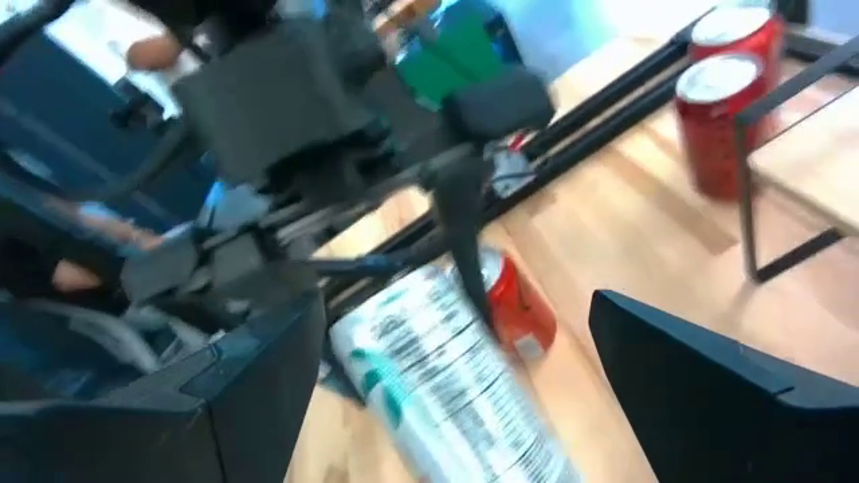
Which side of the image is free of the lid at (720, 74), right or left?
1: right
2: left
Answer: 2
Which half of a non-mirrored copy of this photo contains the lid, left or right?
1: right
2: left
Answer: 1
